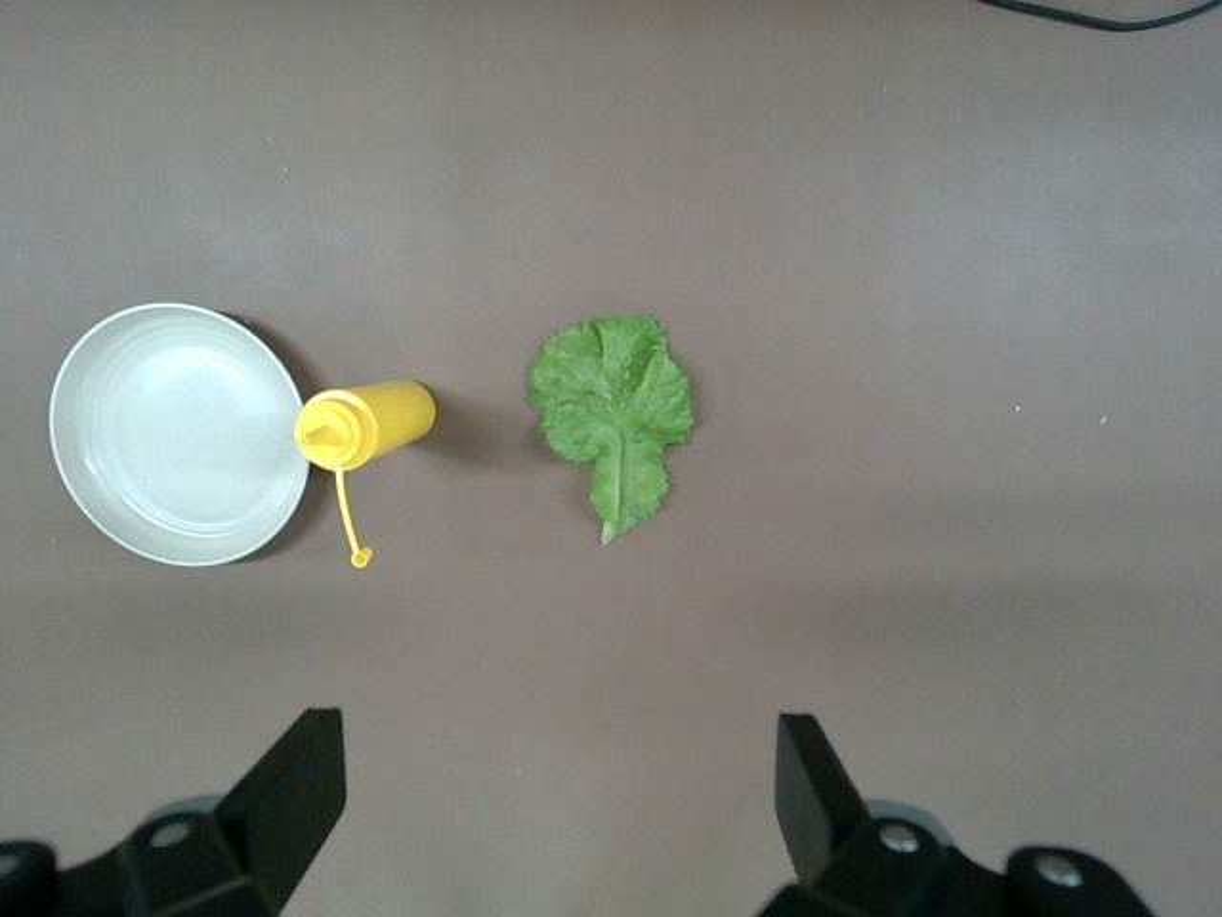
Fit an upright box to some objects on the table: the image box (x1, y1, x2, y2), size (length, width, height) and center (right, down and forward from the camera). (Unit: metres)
1. yellow squeeze bottle: [294, 380, 435, 567]; [0.096, 0.043, 0.155]; [-0.141, -0.004, 0.492] m
2. green lettuce leaf: [529, 315, 693, 543]; [0.150, 0.109, 0.022]; [0.008, -0.029, 0.549] m

